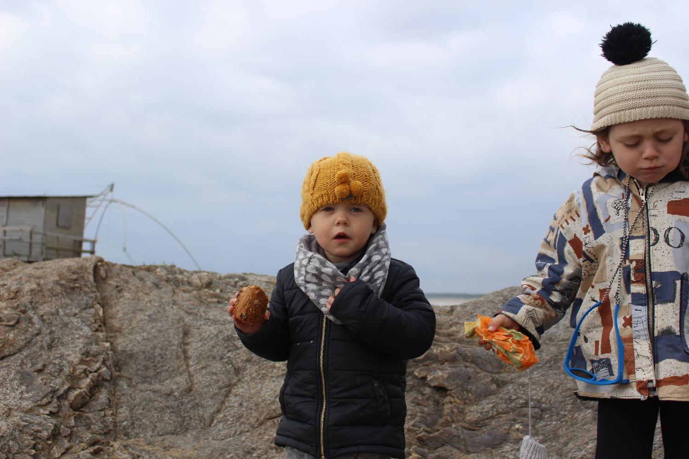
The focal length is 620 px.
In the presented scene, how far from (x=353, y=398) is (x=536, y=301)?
0.96 m

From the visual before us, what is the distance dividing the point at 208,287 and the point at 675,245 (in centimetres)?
440

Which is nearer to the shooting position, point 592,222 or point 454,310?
point 592,222

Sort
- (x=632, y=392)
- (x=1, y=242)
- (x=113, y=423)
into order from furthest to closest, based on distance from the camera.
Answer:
(x=1, y=242)
(x=113, y=423)
(x=632, y=392)

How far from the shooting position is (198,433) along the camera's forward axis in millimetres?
4160

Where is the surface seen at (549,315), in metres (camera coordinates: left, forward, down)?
(-0.96, 2.90, 0.40)

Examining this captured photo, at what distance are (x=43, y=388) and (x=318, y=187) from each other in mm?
2336

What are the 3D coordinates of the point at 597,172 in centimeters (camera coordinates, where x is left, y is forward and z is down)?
(-119, 291, -27)

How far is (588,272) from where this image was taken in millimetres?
2822

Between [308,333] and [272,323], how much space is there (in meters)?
0.19

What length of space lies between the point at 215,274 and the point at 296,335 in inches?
136

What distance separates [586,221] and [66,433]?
319 centimetres

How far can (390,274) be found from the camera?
3037 mm

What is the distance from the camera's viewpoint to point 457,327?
5.47 m

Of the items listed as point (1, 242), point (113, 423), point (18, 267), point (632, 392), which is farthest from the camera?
point (1, 242)

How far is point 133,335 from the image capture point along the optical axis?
4.80m

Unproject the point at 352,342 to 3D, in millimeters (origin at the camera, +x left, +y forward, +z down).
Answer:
(-35, 2846, 520)

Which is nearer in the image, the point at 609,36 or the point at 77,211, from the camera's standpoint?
the point at 609,36

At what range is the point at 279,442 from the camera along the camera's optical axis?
2.83 metres

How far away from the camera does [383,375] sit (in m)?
2.82

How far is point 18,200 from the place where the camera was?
20.7 metres

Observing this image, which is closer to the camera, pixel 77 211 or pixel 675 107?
pixel 675 107

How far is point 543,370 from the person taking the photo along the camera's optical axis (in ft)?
15.0
